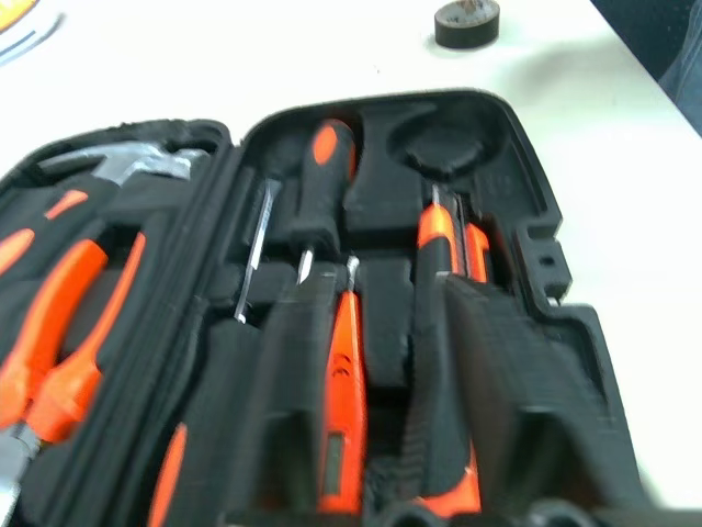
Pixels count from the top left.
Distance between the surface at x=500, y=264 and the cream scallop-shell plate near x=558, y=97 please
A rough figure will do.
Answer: no cream scallop-shell plate in this image
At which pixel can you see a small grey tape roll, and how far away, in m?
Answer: x=466, y=22, 0.29 metres
